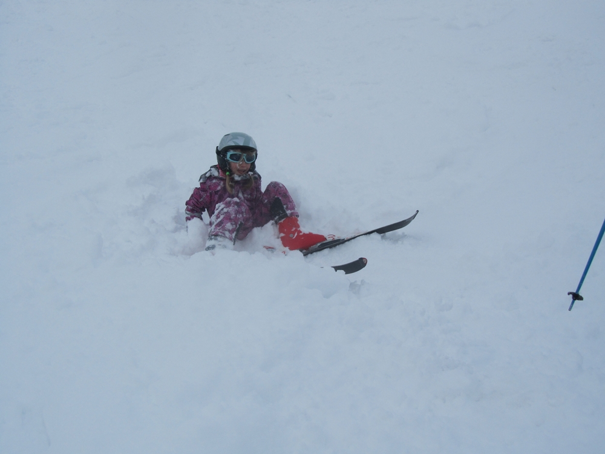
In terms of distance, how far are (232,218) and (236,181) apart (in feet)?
1.81

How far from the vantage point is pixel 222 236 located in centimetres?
344

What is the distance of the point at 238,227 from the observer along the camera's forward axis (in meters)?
3.62

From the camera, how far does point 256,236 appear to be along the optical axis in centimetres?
408

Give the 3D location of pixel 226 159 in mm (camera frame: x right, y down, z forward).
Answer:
(-823, -731, 3799)

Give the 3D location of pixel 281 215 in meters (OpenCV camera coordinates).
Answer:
(-0.25, -0.13, 4.02)

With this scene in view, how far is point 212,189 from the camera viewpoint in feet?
12.7

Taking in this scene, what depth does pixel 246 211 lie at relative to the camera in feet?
12.3

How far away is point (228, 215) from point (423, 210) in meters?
2.34

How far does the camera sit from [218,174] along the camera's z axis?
12.8 feet

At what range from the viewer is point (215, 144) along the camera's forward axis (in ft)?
18.5

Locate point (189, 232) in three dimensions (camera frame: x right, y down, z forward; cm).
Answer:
(-118, 5, 364)

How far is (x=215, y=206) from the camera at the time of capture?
380 cm

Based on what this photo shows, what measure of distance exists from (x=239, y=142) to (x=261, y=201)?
74cm

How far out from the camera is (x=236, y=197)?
3.86m
